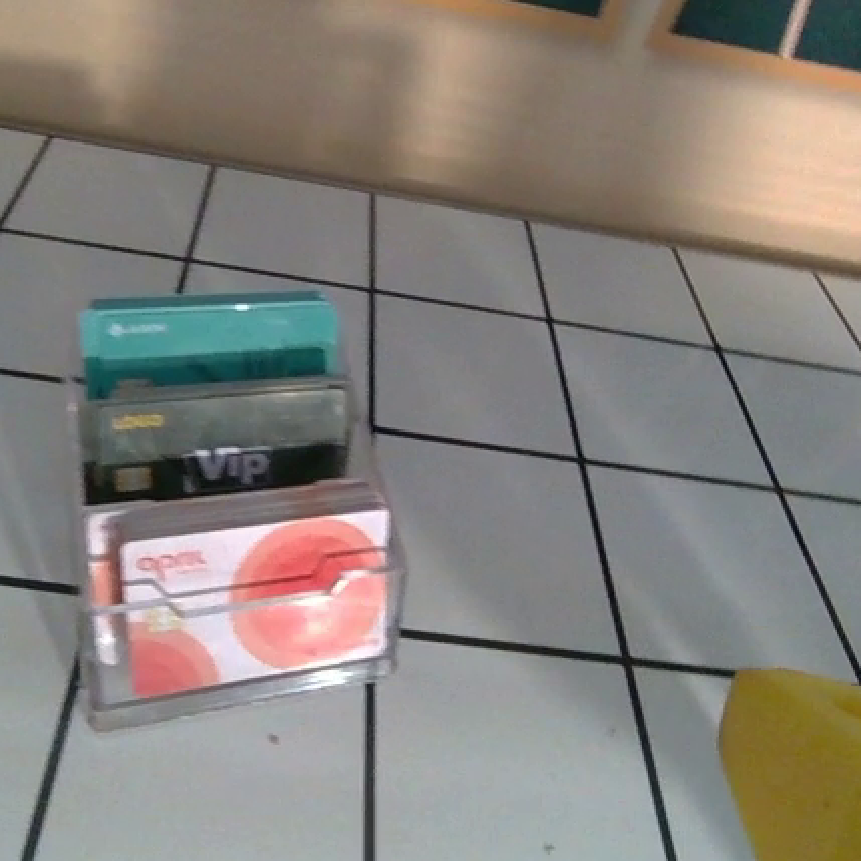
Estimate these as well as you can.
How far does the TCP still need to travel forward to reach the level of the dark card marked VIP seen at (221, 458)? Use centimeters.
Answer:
16.9
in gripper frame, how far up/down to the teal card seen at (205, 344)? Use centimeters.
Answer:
down by 2.9
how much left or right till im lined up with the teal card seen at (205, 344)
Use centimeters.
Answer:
left by 4.2
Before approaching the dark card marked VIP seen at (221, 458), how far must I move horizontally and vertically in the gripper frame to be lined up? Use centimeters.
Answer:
left by 3.5, down by 6.1
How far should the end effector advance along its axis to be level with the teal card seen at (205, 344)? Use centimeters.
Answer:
19.5
